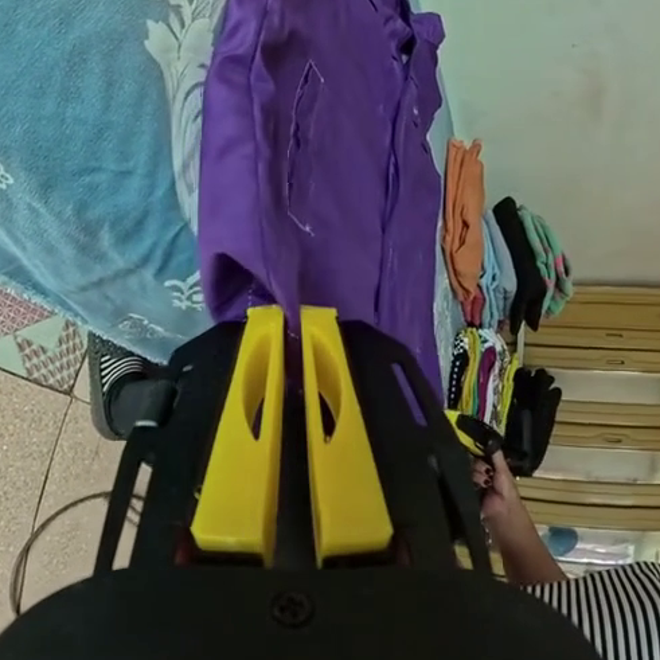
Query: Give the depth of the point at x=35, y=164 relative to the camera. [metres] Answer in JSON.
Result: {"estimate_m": 0.138}
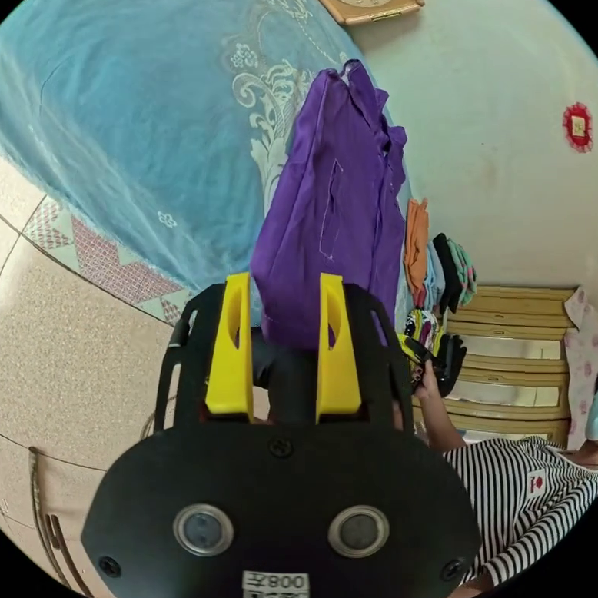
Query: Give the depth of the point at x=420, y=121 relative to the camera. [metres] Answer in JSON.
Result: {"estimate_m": 0.702}
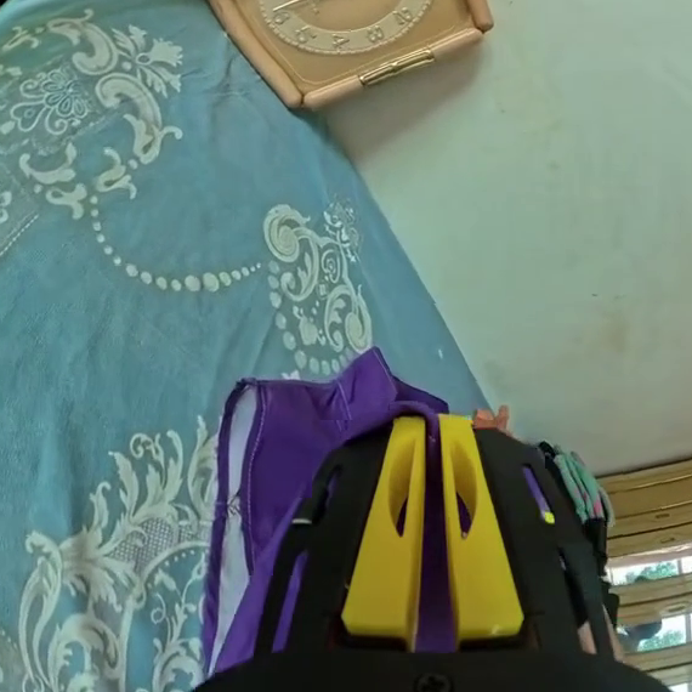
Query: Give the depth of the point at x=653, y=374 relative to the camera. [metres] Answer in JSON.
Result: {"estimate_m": 0.883}
